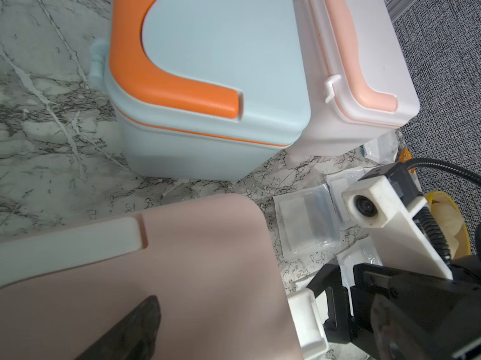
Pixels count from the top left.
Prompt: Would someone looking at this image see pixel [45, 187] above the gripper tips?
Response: Yes.

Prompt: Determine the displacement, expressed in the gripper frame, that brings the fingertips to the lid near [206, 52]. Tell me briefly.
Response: Shift 1.4 in left, 3.9 in up and 4.1 in forward.

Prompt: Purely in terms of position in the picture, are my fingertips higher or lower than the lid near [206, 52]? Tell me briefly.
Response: In the picture, the fingertips appear lower than the lid near [206, 52].

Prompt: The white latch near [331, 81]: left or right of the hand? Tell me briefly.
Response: right

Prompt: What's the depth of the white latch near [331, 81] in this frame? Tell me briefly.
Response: Depth: 9.8 in.

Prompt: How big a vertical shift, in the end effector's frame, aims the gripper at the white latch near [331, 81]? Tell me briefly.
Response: Approximately 3.1 in up.

